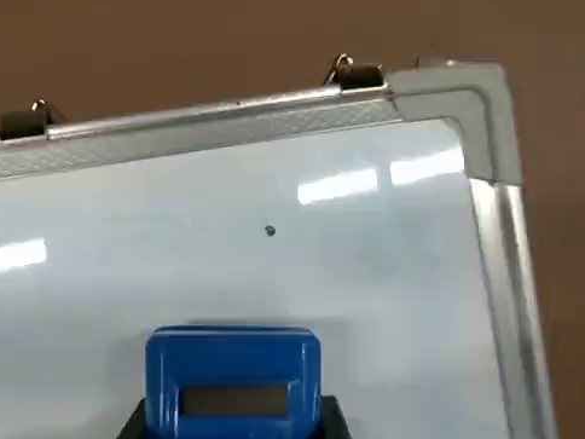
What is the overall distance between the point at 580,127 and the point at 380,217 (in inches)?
3.75

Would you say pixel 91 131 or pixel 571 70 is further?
pixel 571 70

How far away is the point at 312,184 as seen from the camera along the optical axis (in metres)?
0.172

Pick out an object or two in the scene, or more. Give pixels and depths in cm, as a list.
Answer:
- eraser [232, 411]: 12.7 cm

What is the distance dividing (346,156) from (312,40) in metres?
0.050

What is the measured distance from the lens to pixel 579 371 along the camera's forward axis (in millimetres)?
191

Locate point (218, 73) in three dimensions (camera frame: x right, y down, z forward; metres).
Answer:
(-0.029, -0.056, 0.183)

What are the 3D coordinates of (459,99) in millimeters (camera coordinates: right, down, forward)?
(61, -43, 177)

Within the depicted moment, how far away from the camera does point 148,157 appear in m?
0.167

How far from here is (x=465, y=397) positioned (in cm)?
17.5

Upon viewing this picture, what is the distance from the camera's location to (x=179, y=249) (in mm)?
166

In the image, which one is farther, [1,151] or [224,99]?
[224,99]

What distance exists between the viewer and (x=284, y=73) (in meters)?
0.186

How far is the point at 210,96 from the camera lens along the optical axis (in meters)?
0.182

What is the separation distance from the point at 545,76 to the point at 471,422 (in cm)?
14.0

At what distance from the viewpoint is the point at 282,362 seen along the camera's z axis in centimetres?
12.9

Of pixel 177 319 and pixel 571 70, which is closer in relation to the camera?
pixel 177 319

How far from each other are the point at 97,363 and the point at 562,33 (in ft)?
0.731
